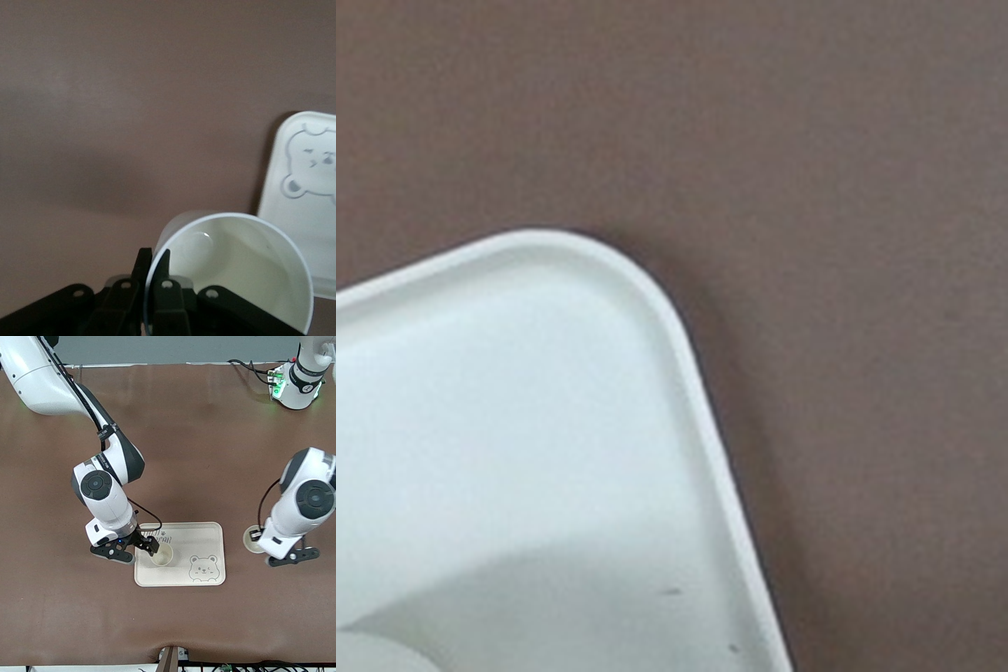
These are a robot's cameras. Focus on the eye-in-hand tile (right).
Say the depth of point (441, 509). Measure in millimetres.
272
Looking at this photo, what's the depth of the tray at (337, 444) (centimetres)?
27.6
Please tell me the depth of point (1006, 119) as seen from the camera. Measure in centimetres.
26.5
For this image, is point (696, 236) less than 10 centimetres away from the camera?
no
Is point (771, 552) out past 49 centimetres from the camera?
no
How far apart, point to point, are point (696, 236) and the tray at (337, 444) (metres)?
0.089
